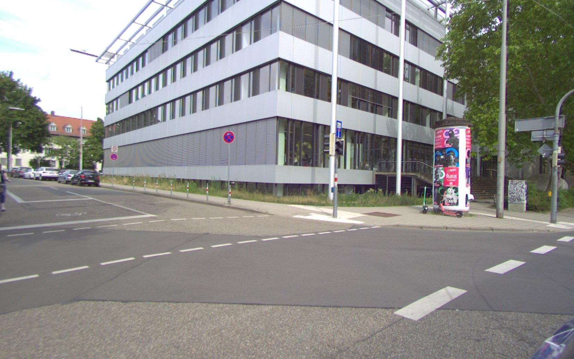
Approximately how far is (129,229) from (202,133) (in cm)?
2252

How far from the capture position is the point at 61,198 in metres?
16.7

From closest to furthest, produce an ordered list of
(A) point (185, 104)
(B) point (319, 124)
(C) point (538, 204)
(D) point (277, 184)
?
1. (C) point (538, 204)
2. (D) point (277, 184)
3. (B) point (319, 124)
4. (A) point (185, 104)

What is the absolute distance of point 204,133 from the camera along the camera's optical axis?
29.8 m

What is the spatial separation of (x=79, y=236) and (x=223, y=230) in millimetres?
3298

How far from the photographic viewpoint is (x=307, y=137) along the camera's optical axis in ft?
99.5

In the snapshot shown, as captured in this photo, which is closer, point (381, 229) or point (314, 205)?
point (381, 229)

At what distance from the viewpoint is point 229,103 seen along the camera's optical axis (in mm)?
26475

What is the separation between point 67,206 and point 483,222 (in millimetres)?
16193

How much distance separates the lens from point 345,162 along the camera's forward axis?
2722 cm

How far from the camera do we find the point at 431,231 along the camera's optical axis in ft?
33.9

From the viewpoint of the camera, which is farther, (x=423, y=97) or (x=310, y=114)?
(x=423, y=97)

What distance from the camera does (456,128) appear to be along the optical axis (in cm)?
1463

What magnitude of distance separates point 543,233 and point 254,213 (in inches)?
388

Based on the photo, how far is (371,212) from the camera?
14548mm

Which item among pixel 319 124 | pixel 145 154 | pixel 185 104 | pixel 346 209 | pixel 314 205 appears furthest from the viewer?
pixel 145 154

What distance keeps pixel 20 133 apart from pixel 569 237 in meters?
81.9

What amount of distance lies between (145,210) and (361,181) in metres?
19.0

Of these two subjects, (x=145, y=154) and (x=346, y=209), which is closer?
(x=346, y=209)

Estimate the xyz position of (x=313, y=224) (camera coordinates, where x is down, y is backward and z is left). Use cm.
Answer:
(140, -1076, -84)

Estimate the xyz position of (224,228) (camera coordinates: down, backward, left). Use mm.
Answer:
(1277, -9016, 1661)

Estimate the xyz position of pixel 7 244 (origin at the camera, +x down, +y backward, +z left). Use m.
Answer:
(1.28, -6.86, 5.70)

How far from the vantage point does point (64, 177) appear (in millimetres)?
33935
